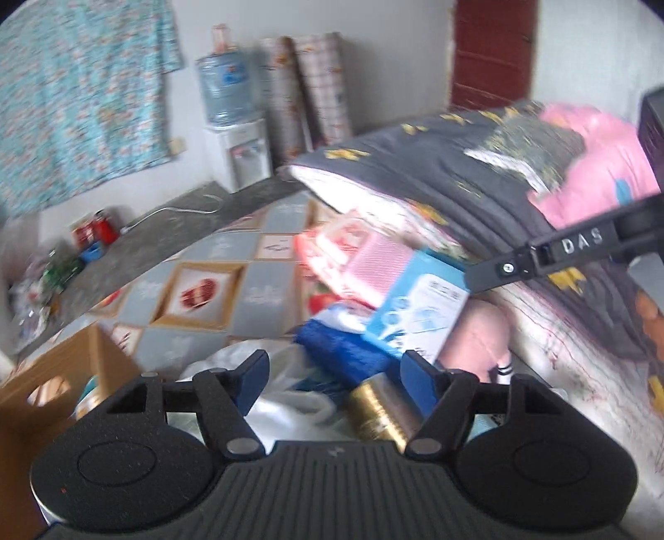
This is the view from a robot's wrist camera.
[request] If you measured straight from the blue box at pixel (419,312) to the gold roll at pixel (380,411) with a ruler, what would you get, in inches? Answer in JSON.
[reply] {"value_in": 4.0}
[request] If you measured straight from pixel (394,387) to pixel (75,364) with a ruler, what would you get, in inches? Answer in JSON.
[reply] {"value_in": 13.9}
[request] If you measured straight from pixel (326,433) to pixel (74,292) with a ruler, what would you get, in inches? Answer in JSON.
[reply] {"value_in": 62.0}
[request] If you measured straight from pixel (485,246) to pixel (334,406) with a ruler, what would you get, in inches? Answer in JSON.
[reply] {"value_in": 11.6}
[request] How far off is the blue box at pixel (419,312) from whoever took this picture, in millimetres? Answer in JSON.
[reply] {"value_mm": 287}
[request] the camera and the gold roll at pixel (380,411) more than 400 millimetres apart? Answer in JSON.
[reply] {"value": false}
